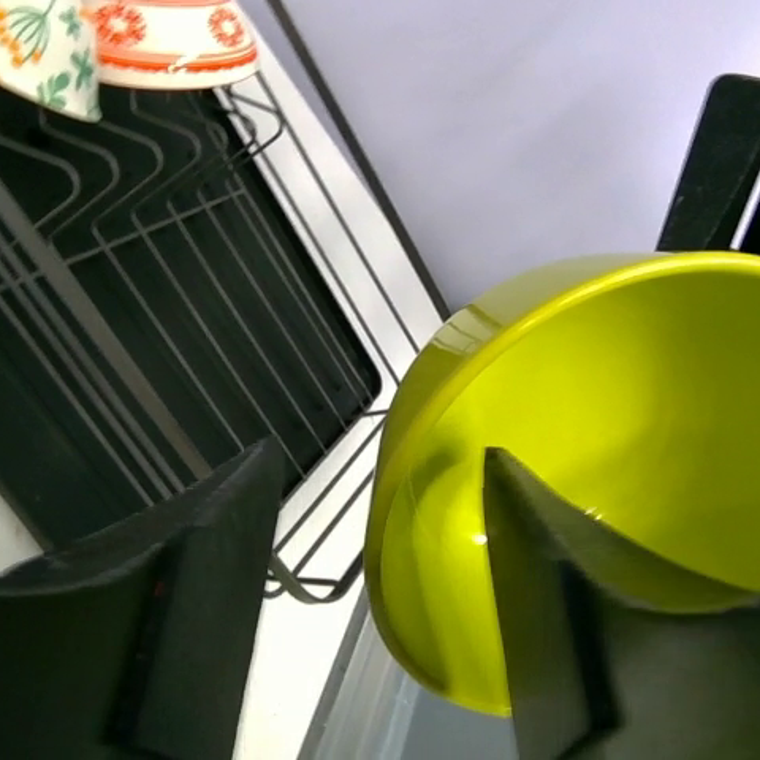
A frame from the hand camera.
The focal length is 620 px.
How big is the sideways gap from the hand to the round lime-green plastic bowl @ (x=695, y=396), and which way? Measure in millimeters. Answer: right 77mm
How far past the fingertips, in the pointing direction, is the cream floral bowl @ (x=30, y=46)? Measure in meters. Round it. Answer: 0.19m
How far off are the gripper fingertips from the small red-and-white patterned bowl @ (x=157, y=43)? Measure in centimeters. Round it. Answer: 29cm
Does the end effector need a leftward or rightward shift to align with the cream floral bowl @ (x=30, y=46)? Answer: left
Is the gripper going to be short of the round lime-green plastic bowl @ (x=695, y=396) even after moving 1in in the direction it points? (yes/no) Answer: no
